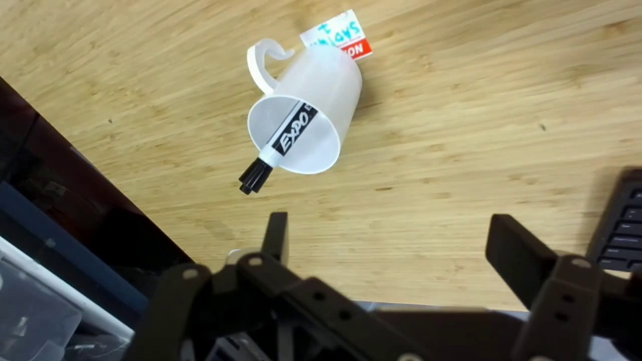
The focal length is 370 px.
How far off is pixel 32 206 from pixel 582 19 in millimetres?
776

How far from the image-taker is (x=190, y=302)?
0.095 metres

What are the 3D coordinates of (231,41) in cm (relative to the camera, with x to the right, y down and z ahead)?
(-7.8, -12.4, 32.4)

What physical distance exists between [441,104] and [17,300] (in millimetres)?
784

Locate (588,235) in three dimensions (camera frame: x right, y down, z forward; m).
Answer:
(0.261, 0.053, 0.360)

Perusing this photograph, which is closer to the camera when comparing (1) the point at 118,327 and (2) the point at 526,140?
(2) the point at 526,140

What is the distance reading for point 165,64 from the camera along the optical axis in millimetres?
369

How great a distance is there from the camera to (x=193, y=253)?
701 mm

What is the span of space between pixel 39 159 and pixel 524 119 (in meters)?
1.214

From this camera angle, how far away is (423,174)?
37.2cm

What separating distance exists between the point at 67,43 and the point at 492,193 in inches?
18.27

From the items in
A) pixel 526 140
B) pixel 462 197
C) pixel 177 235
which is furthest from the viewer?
pixel 177 235

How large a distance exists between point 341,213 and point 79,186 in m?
0.982

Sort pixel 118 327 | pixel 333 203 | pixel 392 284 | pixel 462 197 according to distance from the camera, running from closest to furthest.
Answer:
pixel 462 197
pixel 333 203
pixel 392 284
pixel 118 327

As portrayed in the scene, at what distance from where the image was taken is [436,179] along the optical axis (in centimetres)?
37.1

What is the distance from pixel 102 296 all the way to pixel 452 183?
693 millimetres

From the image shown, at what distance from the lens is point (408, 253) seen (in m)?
0.485

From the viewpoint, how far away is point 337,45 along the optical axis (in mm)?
296

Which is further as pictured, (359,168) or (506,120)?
(359,168)

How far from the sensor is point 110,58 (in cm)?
38.7

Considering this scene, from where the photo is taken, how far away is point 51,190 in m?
1.066

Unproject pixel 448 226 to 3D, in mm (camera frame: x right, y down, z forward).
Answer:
(145, 50, 418)

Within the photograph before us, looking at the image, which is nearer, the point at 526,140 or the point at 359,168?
the point at 526,140
